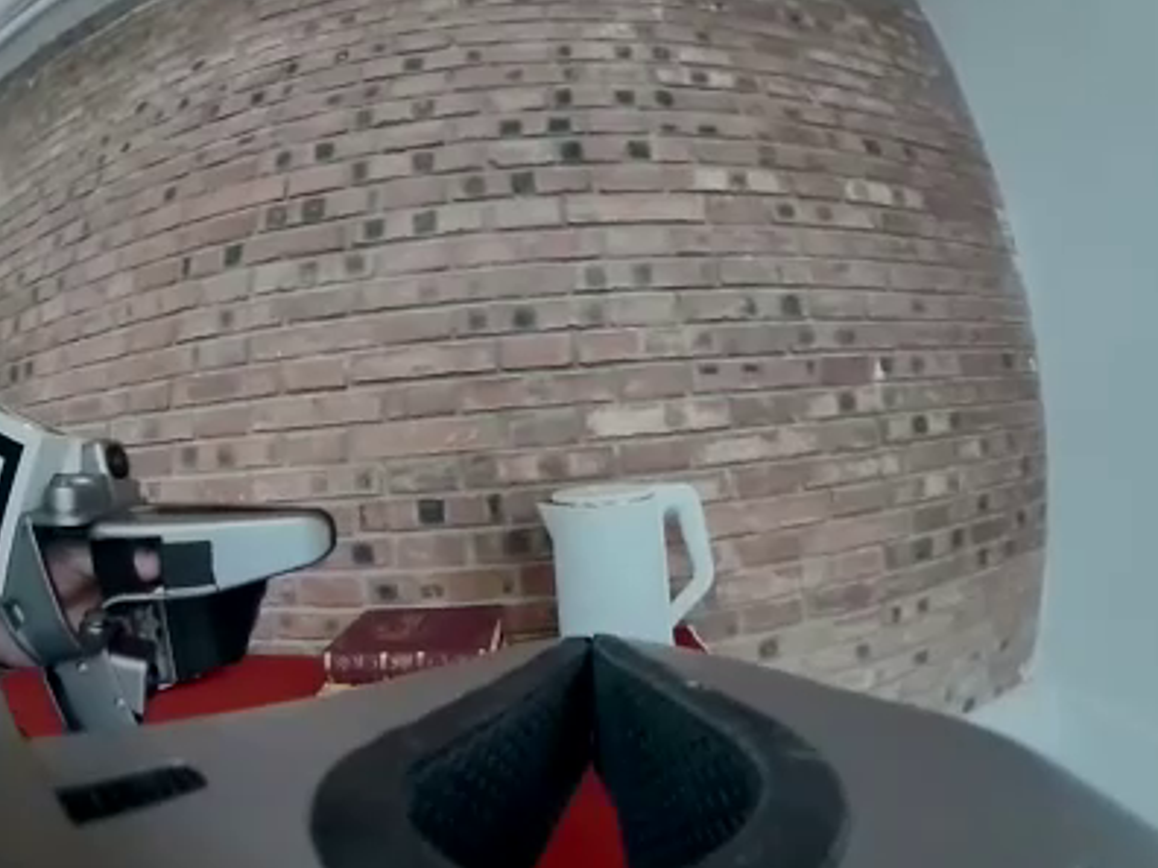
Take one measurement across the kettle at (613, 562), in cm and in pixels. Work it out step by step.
Real span ≈ 20.0 cm
Opposite edges: (557, 562), (712, 562)
Span in pixels = 712 − 557 = 155 px
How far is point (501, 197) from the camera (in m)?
0.67
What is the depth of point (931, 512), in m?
0.73
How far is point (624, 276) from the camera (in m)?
0.69
